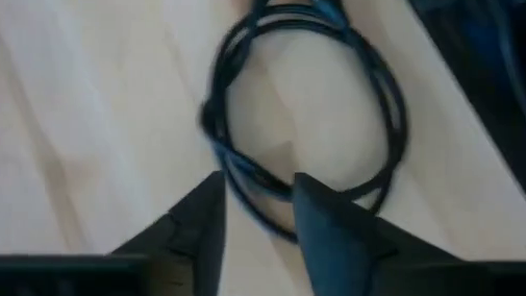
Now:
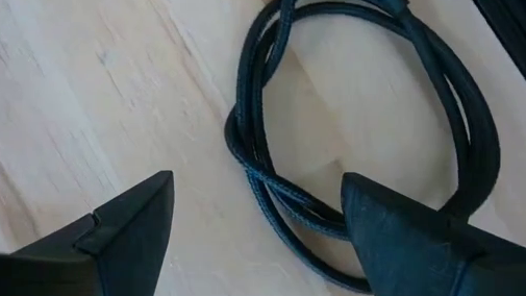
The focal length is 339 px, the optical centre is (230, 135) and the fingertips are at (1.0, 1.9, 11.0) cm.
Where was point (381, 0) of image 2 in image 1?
[330, 18]
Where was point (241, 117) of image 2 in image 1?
[211, 106]
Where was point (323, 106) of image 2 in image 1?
[279, 99]
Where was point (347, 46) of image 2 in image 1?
[303, 53]
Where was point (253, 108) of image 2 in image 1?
[222, 100]
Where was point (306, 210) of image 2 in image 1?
[257, 176]
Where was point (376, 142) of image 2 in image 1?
[321, 130]
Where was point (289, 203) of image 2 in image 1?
[244, 170]
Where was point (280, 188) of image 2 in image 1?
[239, 160]
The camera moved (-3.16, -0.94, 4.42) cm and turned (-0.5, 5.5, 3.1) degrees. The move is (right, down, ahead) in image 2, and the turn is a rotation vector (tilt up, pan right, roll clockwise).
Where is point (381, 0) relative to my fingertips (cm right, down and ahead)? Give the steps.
Match in image 1: (330, 18)
Lens distortion: small
Without the rotation = (330, 18) rotated by (0.5, -5.5, -3.1) degrees = (289, 13)
Parallax in x = 289 - 381 = -92 px
Pixels from centre = 289 - 230 = 59 px
Depth = (focal length × move right - pixels from centre × move ahead) / parallax = (339 × (-3.16) - 59 × 4.42) / (-92) = (-1071.24 - 260.78) / (-92) = -1332.02 / (-92) = 14.5 cm
Right of the camera = (x - centre x) × depth / focal length = (381 - 230) × 14.5 / 339 = 6.5 cm
Down from the camera = (y - centre y) × depth / focal length = (0 - 135) × 14.5 / 339 = -5.8 cm
Offset = (right, down, depth) - fingertips = (6.5, -5.8, 14.5) - (1.0, 1.9, 11.0) = (5.5, -7.7, 3.5) cm
Would closing now pinch that exact spot? no
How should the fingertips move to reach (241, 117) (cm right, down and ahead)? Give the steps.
Match in image 1: (211, 106)
Lens distortion: small
Without the rotation = (211, 106) rotated by (0.5, -5.5, -3.1) degrees = (176, 105)
Parallax in x = 176 - 241 = -65 px
Pixels from centre = 176 - 230 = -54 px
Depth = (focal length × move right - pixels from centre × move ahead) / parallax = (339 × (-3.16) - (-54) × 4.42) / (-65) = (-1071.24 - (-238.68)) / (-65) = -832.56 / (-65) = 12.8 cm
Right of the camera = (x - centre x) × depth / focal length = (241 - 230) × 12.8 / 339 = 0.4 cm
Down from the camera = (y - centre y) × depth / focal length = (117 - 135) × 12.8 / 339 = -0.7 cm
Offset = (right, down, depth) - fingertips = (0.4, -0.7, 12.8) - (1.0, 1.9, 11.0) = (-0.6, -2.6, 1.8) cm
Would closing now pinch that exact spot? no
